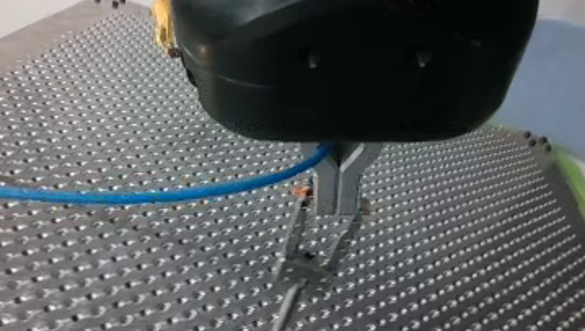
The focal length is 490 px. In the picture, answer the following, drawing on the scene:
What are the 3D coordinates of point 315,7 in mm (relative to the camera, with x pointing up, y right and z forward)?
(23, 3, 74)

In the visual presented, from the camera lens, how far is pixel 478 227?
0.58 meters

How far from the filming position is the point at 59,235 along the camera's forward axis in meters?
0.40

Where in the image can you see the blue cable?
(149,198)

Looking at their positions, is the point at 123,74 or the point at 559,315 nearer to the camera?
the point at 559,315

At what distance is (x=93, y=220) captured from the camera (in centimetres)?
41.8

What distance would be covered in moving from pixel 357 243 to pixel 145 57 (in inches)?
16.17

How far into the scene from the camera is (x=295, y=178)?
555 millimetres

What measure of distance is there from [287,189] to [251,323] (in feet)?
0.61

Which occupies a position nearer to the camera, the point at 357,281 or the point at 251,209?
the point at 357,281

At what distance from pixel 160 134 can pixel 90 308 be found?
0.24 meters

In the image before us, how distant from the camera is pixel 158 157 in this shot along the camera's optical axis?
1.698 ft

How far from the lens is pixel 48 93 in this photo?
21.88 inches

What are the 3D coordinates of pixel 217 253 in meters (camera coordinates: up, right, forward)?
(-0.076, -0.065, 0.427)

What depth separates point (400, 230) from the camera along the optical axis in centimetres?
53.0

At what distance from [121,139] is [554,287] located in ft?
1.58

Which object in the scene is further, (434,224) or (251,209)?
(434,224)

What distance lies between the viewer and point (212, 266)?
0.41 metres
